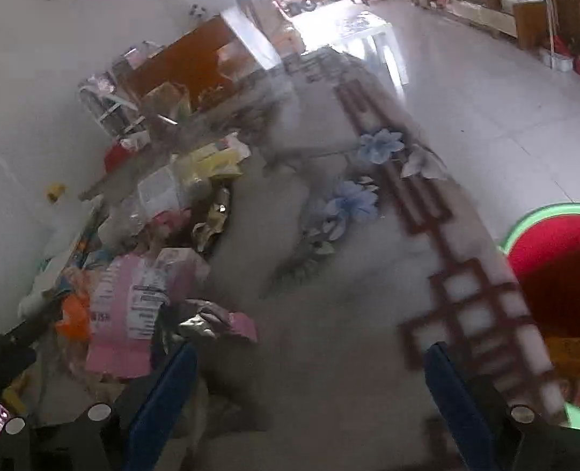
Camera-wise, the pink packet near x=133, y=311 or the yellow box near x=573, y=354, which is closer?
The pink packet

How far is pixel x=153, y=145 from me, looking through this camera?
79.1 cm

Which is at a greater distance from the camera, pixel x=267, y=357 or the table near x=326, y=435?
Pixel x=267, y=357

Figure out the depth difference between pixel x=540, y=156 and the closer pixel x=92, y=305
85.5 cm

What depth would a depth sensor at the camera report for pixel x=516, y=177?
109.1 cm

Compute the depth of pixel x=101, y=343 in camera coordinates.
22.9 cm

